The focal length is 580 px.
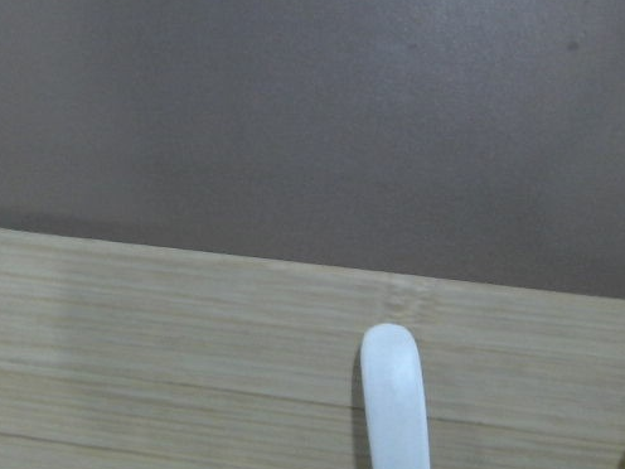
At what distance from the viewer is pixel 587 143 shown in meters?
0.20

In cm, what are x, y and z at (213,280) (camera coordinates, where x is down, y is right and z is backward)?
(1.4, -3.1, -18.4)

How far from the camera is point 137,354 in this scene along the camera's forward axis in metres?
0.18

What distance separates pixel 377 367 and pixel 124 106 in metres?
0.13

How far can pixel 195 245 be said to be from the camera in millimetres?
203

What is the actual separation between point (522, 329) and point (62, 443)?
0.478 feet

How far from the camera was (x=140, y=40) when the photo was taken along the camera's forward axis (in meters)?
0.21

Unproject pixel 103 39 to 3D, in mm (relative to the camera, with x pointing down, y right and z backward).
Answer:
(-70, -75, -210)

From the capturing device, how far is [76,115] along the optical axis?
20.8cm

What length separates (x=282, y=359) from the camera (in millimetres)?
180

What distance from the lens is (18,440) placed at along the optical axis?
0.18 meters

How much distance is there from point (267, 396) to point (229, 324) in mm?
25

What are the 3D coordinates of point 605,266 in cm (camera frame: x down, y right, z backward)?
(1.1, 9.8, -19.4)

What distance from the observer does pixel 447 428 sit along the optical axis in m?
0.18

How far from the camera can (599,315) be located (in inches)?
6.93

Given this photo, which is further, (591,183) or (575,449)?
(591,183)

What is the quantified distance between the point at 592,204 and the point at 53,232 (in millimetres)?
186

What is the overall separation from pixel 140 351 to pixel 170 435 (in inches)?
1.08

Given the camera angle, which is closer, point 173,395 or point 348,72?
point 173,395

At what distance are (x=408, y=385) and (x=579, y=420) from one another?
5.4 centimetres

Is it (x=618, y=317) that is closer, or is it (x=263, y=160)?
(x=618, y=317)
